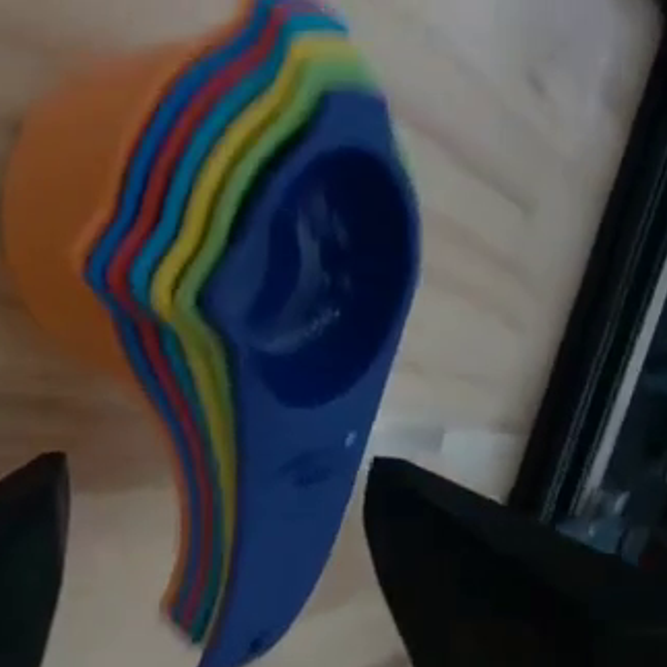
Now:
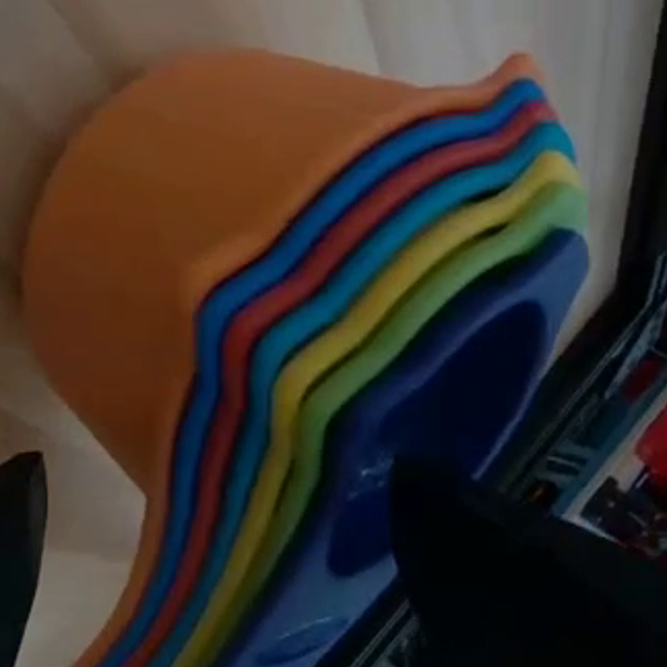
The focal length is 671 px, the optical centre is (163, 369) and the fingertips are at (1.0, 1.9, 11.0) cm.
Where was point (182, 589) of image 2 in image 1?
[197, 464]
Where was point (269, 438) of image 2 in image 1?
[175, 335]
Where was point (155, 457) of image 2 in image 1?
[131, 381]
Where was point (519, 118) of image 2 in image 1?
[264, 25]
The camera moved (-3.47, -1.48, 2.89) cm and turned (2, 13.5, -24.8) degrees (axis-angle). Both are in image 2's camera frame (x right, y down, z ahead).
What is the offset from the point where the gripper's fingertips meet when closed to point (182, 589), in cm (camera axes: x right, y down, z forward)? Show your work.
In image 1: (197, 464)
Lens distortion: small
Corrected for the turn = (197, 464) rotated by (-2, -13.5, 24.8) degrees = (-8, 461)
Shift in x = -8 - 182 = -190 px
Pixels from centre = -8 - 163 = -171 px
Depth = (focal length * move right - pixels from centre * move ahead) / shift = (671 * (-3.47) - (-171) * 2.89) / (-190) = (-2328.37 - (-494.19)) / (-190) = -1834.18 / (-190) = 9.7 cm
Right of the camera = (x - centre x) * depth / focal length = (182 - 163) * 9.7 / 671 = 0.3 cm
Down from the camera = (y - centre y) * depth / focal length = (589 - 369) * 9.7 / 671 = 3.2 cm
Offset = (right, down, depth) - fingertips = (0.3, 3.2, 9.7) - (1.0, 1.9, 11.0) = (-0.7, 1.3, -1.3) cm
Between the fingers? yes
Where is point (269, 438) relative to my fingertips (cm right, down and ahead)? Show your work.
In image 1: (175, 335)
Lens distortion: small
Corrected for the turn = (175, 335) rotated by (-2, -13.5, 24.8) degrees = (28, 331)
Shift in x = 28 - 269 = -241 px
Pixels from centre = 28 - 163 = -135 px
Depth = (focal length * move right - pixels from centre * move ahead) / shift = (671 * (-3.47) - (-135) * 2.89) / (-241) = (-2328.37 - (-390.15)) / (-241) = -1938.22 / (-241) = 8.0 cm
Right of the camera = (x - centre x) * depth / focal length = (269 - 163) * 8.0 / 671 = 1.3 cm
Down from the camera = (y - centre y) * depth / focal length = (438 - 369) * 8.0 / 671 = 0.8 cm
Offset = (right, down, depth) - fingertips = (1.3, 0.8, 8.0) - (1.0, 1.9, 11.0) = (0.3, -1.1, -3.0) cm
Between the fingers? no
